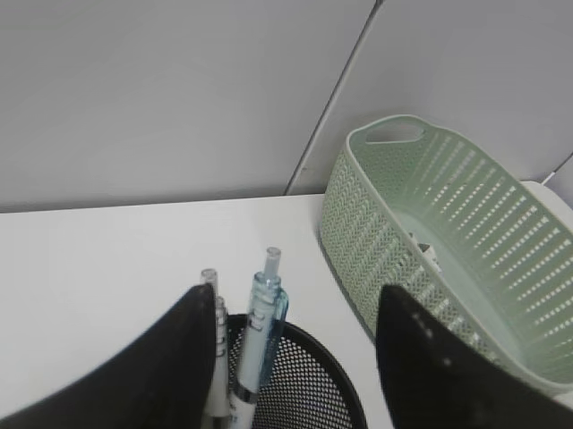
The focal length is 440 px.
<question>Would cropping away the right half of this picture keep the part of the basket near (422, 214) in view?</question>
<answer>No</answer>
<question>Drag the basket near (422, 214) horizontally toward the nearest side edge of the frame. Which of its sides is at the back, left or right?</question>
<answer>Left</answer>
